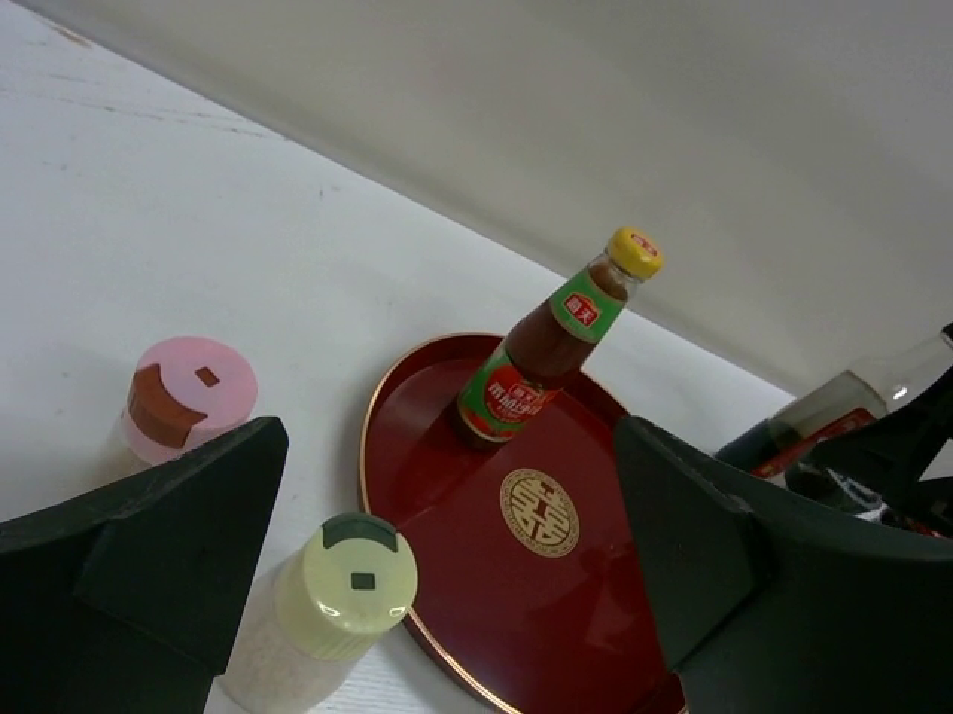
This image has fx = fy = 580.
I need to move sideways to line up with the yellow-capped sauce bottle near column 544, row 350, and the move is 0.05 metres to the right.
The gripper's remaining advance to be level with the yellow-capped sauce bottle near column 544, row 350 is 0.16 metres.
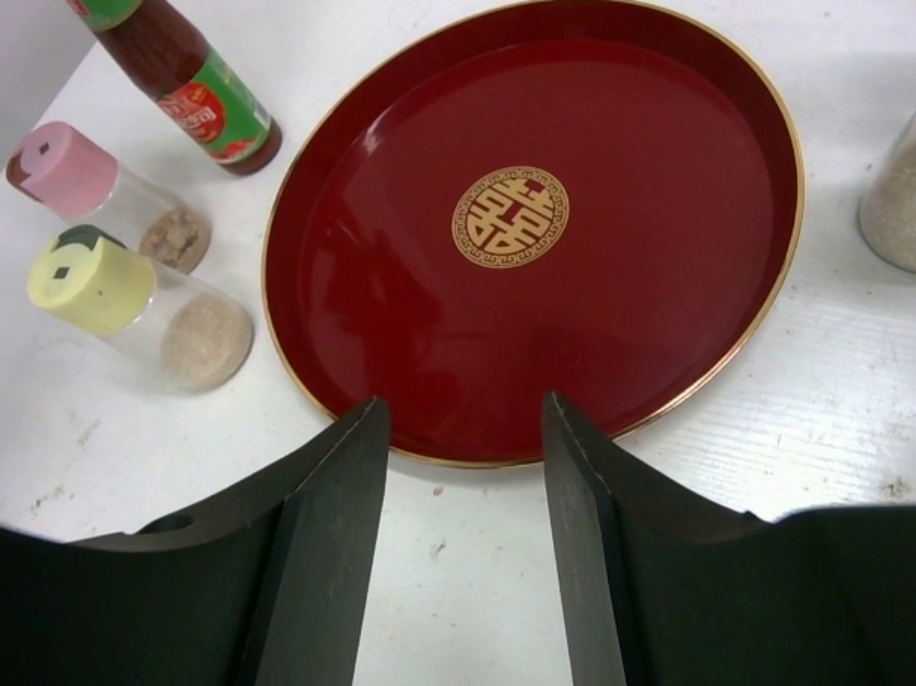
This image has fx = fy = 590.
I need to move sideways to line up with the pink-topped shaker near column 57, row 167, and the move is 0.23 metres to the left.
The gripper's remaining advance to be level with the yellow-capped sauce bottle near column 152, row 41 is 0.27 metres.
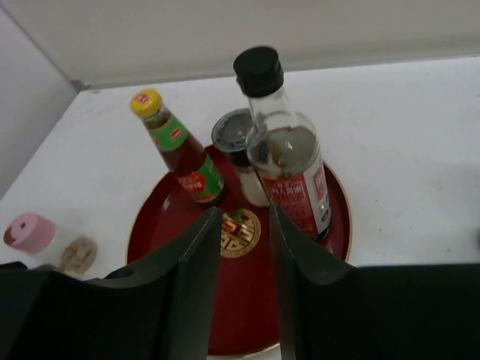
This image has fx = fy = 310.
I need to move sideways to line up with the pink-topped shaker, and the move is 0.27 metres to the left.
The gripper's remaining advance to be level with the pink-topped shaker is 0.11 metres.
